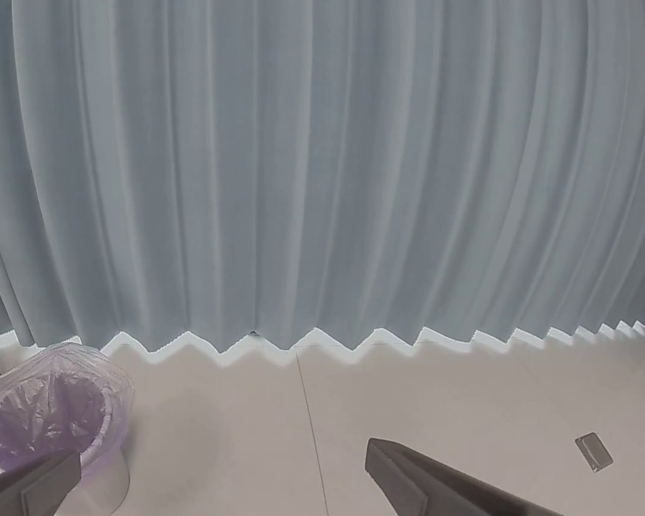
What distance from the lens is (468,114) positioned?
677mm

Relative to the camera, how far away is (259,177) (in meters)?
0.685

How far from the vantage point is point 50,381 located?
364 millimetres

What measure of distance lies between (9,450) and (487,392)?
3.503ft

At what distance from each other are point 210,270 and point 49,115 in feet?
1.708

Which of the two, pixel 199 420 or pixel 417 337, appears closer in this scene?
pixel 199 420

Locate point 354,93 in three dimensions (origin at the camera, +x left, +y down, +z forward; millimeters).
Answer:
(-79, -341, 637)

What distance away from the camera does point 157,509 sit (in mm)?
397

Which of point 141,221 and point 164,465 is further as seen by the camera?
point 141,221

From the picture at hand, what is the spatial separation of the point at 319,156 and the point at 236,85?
22.2cm

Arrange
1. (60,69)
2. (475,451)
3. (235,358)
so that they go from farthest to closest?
1. (235,358)
2. (475,451)
3. (60,69)

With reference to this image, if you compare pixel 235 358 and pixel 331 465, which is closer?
pixel 331 465

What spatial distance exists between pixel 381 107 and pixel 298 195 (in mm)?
248

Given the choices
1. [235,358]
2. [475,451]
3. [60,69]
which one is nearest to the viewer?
[60,69]

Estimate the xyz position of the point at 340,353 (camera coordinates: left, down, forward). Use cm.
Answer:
(-5.8, 26.8, 87.4)

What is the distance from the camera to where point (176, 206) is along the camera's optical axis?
0.691 m

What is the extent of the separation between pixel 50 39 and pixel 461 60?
0.870 meters

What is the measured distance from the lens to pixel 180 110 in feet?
1.910

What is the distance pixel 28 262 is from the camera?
566 millimetres

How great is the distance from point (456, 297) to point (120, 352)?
998mm

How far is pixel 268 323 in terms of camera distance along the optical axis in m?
0.849

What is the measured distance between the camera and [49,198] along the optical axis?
1.652 ft

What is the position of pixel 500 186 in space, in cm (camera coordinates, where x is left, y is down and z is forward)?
(-45.2, -18.1, 76.9)
